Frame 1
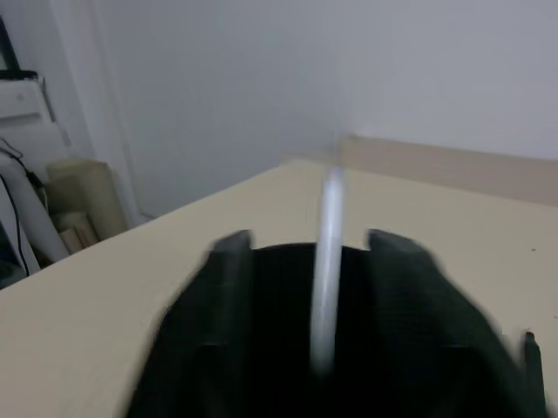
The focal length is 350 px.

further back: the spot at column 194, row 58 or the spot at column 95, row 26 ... the spot at column 95, row 26
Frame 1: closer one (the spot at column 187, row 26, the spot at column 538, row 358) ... the spot at column 538, row 358
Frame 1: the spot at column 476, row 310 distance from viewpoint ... 6.8 centimeters
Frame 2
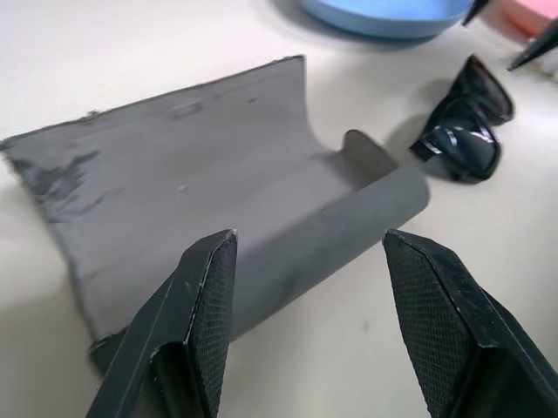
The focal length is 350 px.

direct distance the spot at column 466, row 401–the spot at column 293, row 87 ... 17.0 centimeters
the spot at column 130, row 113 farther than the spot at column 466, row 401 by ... 8.3 centimeters
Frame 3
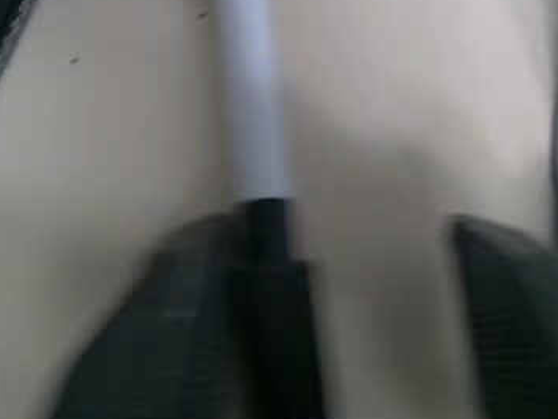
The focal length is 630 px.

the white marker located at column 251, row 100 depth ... 10.2 centimeters
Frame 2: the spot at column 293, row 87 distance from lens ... 19.4 centimeters
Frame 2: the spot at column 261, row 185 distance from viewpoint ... 18.0 centimeters
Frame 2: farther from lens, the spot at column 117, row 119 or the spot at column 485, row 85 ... the spot at column 485, row 85
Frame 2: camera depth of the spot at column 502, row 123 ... 22.1 centimeters
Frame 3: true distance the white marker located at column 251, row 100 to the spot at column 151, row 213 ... 2.5 centimeters
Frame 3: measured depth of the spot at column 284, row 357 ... 9.8 centimeters
